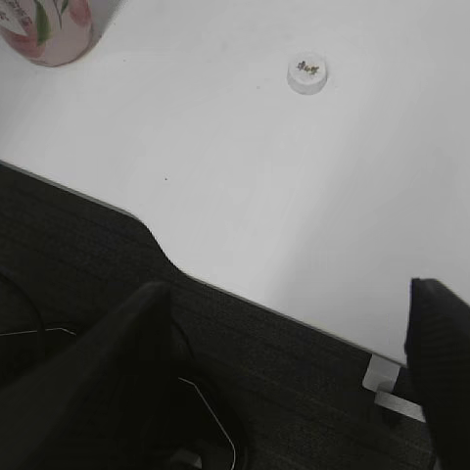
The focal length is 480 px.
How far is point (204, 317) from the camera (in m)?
0.98
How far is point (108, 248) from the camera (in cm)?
101.4
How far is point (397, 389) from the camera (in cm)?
94.5
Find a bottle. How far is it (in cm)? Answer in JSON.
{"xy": [51, 31], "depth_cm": 32.8}
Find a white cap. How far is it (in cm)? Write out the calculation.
Position in the image: (307, 73)
Endpoints: (288, 73), (326, 73)
Size in pixels = 326 - 288 = 38 px
Physical size ≈ 2.8 cm
Distance from the camera = focal length · physical size / size in pixels = 480 · 2.8 / 38 = 35.4 cm
